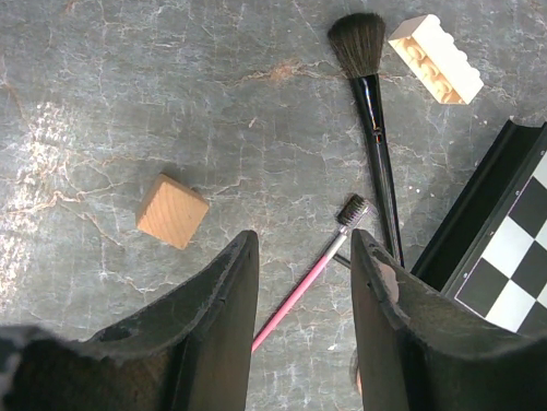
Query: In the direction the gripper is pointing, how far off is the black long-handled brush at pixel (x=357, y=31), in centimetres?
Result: 17.9 centimetres.
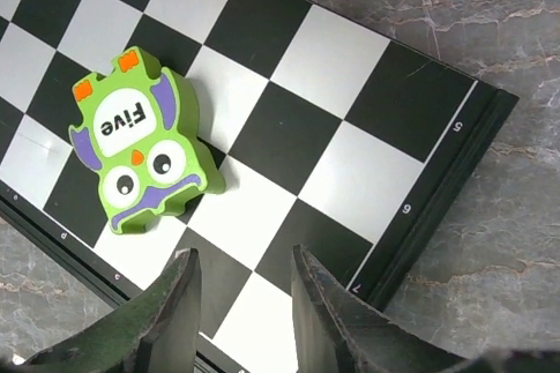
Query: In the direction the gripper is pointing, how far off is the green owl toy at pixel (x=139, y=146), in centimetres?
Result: 6.6 centimetres.
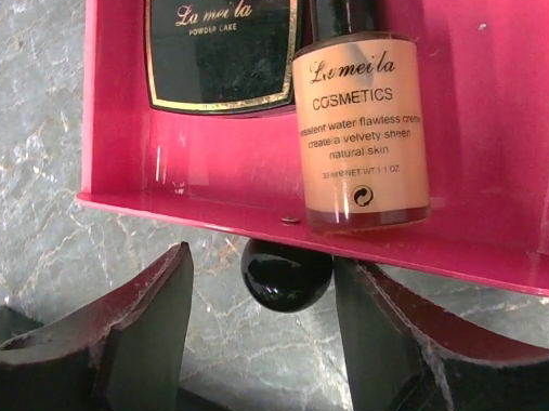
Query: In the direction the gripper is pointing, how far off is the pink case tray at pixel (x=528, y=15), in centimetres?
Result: 4.6 centimetres.
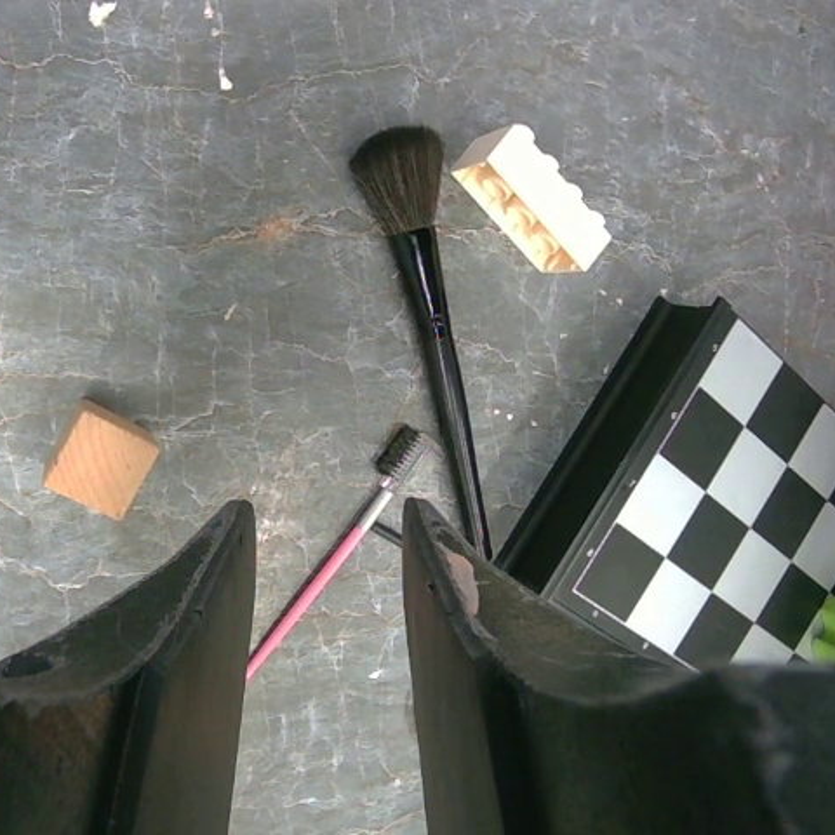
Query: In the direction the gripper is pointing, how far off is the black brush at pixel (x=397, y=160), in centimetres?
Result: 17.9 centimetres.
